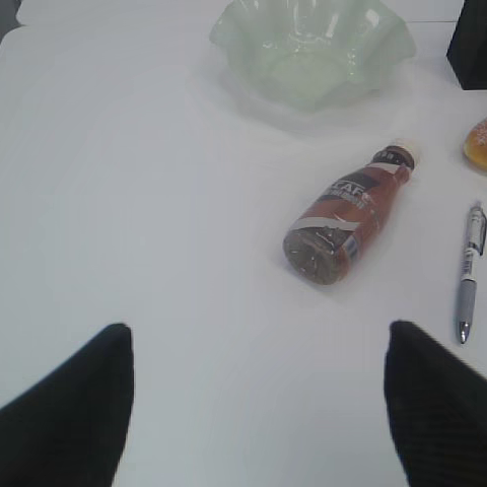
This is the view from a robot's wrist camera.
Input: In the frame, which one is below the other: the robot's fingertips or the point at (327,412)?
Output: the point at (327,412)
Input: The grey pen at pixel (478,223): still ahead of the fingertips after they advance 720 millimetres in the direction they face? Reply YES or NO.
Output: NO
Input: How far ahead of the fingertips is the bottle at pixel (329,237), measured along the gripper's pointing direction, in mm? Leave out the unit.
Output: 244
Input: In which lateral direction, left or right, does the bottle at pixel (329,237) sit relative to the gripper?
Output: right
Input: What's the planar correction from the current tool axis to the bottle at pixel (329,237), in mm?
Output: right 55, then down 69
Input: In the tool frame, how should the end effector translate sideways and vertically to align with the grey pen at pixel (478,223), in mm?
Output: right 196, then down 84
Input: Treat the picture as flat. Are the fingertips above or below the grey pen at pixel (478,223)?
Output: below
